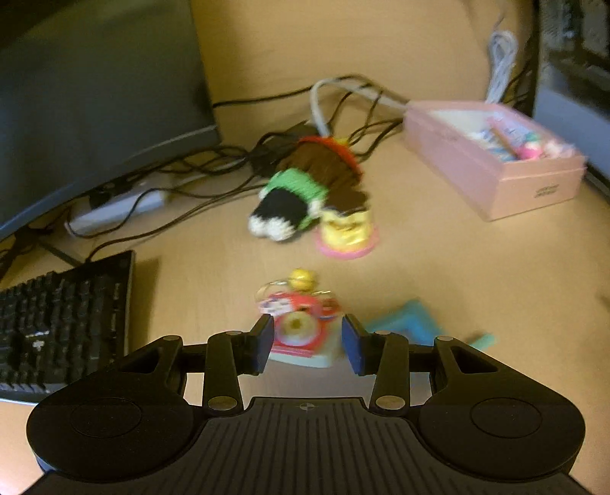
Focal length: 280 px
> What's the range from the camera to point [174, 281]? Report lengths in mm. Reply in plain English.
Looking through the camera, point [174, 281] is about 245 mm away.
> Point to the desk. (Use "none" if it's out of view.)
[439, 274]
